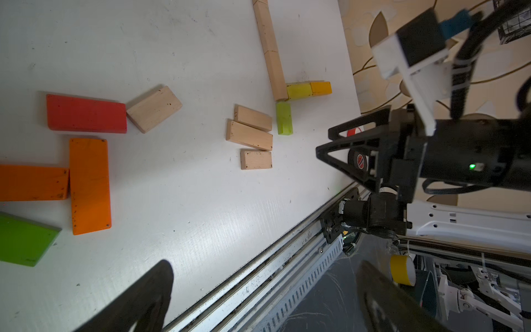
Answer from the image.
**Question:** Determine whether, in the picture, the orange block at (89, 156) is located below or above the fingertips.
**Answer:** above

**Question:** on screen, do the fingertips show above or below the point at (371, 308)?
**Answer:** above

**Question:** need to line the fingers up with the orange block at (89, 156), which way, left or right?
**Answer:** left

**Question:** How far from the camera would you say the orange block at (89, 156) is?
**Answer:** about 186mm

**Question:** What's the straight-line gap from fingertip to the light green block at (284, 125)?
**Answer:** about 308mm

